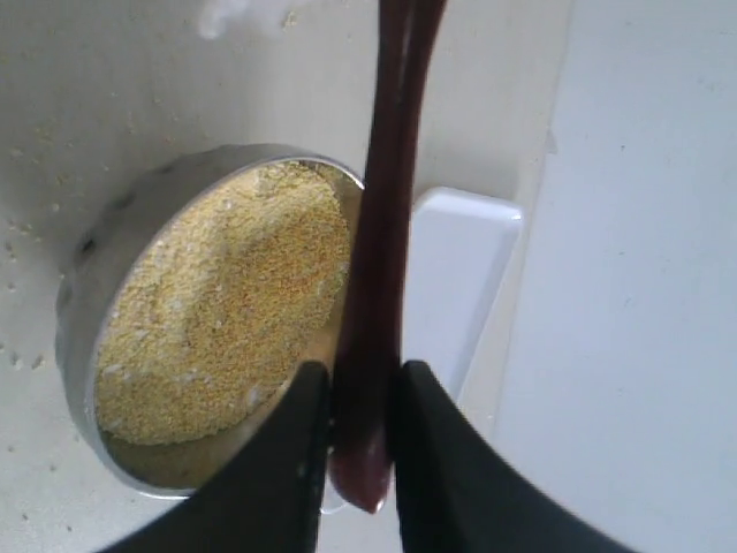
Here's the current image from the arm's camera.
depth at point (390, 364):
10.8 centimeters
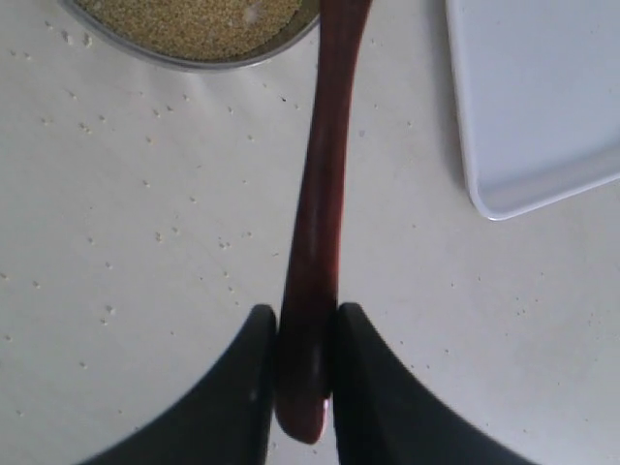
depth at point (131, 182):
25.0 centimeters
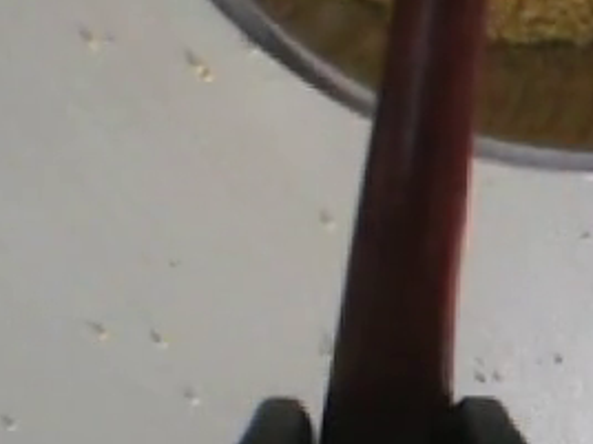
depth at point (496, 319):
21.9 centimeters
